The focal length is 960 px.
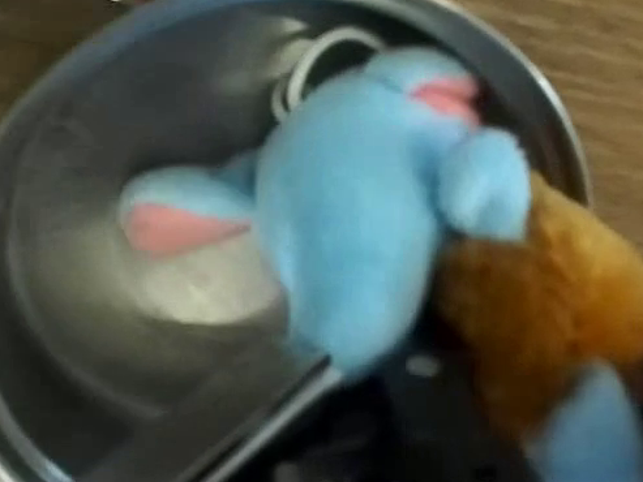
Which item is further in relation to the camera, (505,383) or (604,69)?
(604,69)

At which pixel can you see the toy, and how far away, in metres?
(358, 206), 0.138 metres

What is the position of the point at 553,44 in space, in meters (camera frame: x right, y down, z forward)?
(0.044, -0.037, 0.178)

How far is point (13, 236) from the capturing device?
0.538 feet

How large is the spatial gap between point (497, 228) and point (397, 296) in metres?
0.019

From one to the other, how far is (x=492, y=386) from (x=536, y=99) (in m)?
0.062

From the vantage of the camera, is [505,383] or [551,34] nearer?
[505,383]

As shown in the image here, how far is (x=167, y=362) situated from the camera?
17.8 cm

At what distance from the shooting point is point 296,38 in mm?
162

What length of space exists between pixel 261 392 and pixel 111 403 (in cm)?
6.6

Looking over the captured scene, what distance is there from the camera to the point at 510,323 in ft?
0.437

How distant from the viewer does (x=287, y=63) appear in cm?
16.4

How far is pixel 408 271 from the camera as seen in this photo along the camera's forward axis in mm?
136

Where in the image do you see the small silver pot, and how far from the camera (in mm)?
(90,323), 173 mm

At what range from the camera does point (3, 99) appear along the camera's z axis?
160 mm

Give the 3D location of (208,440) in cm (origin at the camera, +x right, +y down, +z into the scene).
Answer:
(-1.3, 2.3, 11.1)

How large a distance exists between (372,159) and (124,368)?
66 mm

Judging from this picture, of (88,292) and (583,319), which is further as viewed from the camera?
(88,292)

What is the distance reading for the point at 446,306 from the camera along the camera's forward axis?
13.9 cm
